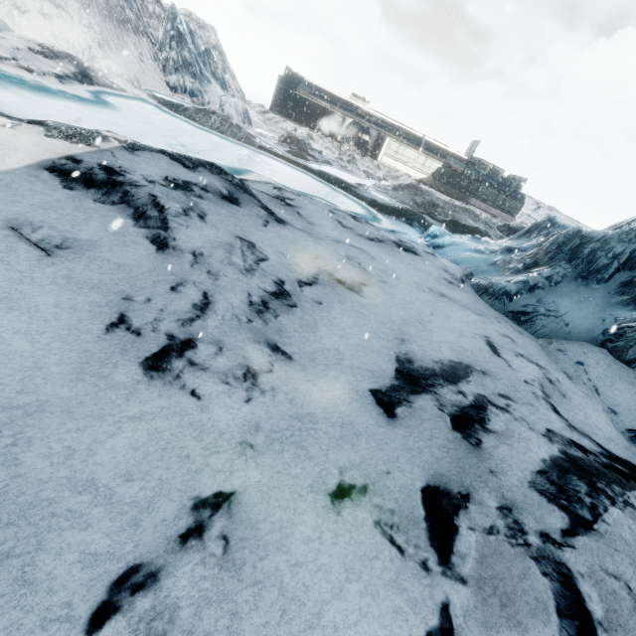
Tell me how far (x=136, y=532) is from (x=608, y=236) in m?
14.1

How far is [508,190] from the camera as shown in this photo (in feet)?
127

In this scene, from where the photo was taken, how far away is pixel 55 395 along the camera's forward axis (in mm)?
2697

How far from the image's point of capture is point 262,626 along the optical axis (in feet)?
6.29

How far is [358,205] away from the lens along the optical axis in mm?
17109

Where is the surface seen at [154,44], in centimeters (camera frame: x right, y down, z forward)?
(-1264, -2117, 2459)

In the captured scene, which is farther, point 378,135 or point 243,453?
point 378,135

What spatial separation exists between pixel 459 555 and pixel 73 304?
460cm

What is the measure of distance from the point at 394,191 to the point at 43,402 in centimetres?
2678

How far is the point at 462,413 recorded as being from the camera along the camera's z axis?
4340 mm

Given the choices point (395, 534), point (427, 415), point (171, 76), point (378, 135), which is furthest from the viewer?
point (378, 135)

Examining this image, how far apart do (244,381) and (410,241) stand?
10668 mm

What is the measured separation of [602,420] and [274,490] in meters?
7.05

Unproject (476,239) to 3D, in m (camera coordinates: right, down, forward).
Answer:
(8.08, -3.98, 16.22)

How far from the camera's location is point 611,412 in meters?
6.67

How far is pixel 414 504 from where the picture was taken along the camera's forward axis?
2.99 metres

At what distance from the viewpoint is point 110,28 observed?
1986 centimetres

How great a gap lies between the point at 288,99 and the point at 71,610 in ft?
144

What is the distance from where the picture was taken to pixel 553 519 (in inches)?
126

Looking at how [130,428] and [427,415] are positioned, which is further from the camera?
[427,415]

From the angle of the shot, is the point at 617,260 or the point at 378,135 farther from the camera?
the point at 378,135

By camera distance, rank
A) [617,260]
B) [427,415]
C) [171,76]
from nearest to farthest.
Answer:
[427,415] → [617,260] → [171,76]

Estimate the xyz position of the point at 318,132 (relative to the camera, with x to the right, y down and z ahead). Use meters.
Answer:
(0.06, -21.49, 36.88)
